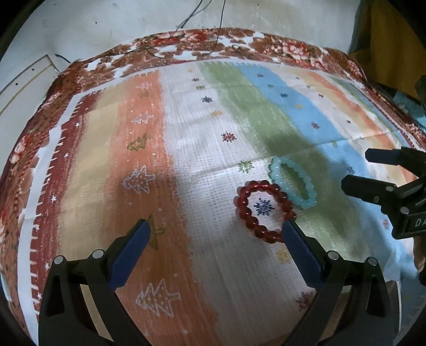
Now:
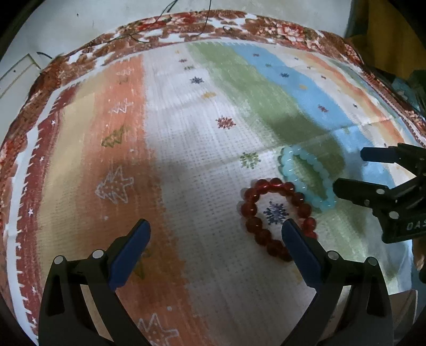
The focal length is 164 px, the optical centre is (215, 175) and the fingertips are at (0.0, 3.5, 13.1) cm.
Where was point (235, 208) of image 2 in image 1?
[232, 201]
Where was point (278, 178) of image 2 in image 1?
[267, 180]
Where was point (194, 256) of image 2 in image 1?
[199, 234]
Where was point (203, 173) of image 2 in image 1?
[209, 174]
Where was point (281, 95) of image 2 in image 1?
[277, 114]
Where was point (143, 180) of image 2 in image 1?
[163, 177]
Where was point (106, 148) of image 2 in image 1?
[131, 151]
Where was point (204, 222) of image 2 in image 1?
[208, 210]
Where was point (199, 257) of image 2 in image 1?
[202, 236]
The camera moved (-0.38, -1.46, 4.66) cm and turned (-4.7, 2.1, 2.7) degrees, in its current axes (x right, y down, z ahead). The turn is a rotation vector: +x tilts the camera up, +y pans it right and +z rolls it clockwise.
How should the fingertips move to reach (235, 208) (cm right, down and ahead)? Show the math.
In image 1: (232, 201)
Lens distortion: small
Corrected for the turn = (232, 201) rotated by (4.7, -2.1, -2.7) degrees = (227, 187)
Disparity in y = 187 - 208 = -21 px
Pixels from centre = 187 - 175 = 12 px
Depth = (focal length · move down - pixels from centre · move ahead) / disparity = (164 · (-1.46) - 12 · 4.66) / (-21) = (-239.44 - 55.92) / (-21) = -295.36 / (-21) = 14.1 cm
Right of the camera = (x - centre x) · depth / focal length = (235 - 215) · 14.1 / 164 = 1.7 cm
Down from the camera = (y - centre y) · depth / focal length = (208 - 175) · 14.1 / 164 = 2.8 cm
Offset = (right, down, depth) - fingertips = (1.7, 2.8, 14.1) - (0.0, 3.5, 13.1) = (1.7, -0.7, 1.0) cm
Is that point where the fingertips would close? maybe
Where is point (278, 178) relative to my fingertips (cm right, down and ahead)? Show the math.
In image 1: (267, 180)
Lens distortion: small
Corrected for the turn = (267, 180) rotated by (4.7, -2.1, -2.7) degrees = (260, 164)
Disparity in x = 260 - 278 = -18 px
Pixels from centre = 260 - 215 = 45 px
Depth = (focal length · move right - pixels from centre · move ahead) / disparity = (164 · (-0.38) - 45 · 4.66) / (-18) = (-62.32 - 209.7) / (-18) = -272.02 / (-18) = 15.1 cm
Right of the camera ≈ 6.1 cm
Down from the camera ≈ 0.2 cm
Offset = (right, down, depth) - fingertips = (6.1, 0.2, 15.1) - (0.0, 3.5, 13.1) = (6.1, -3.3, 2.0) cm
Is that point where the fingertips would close? no
